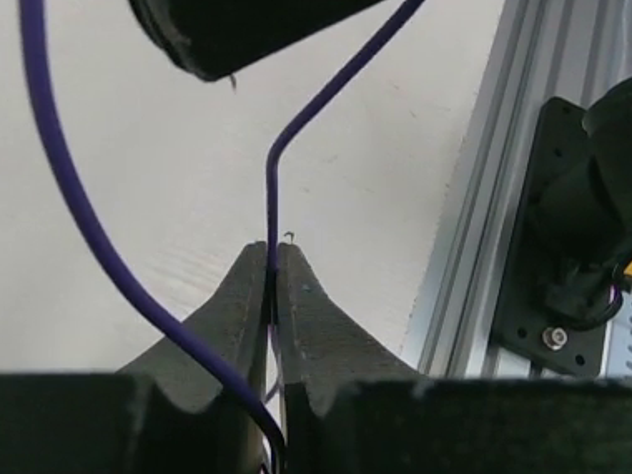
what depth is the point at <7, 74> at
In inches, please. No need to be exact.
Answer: 15
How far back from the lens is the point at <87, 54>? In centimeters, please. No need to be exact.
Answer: 40
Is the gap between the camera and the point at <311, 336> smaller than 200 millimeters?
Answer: Yes.
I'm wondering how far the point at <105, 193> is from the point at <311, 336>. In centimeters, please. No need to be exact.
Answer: 30
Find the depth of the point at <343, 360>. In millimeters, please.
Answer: 85
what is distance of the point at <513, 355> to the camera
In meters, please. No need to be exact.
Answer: 0.41
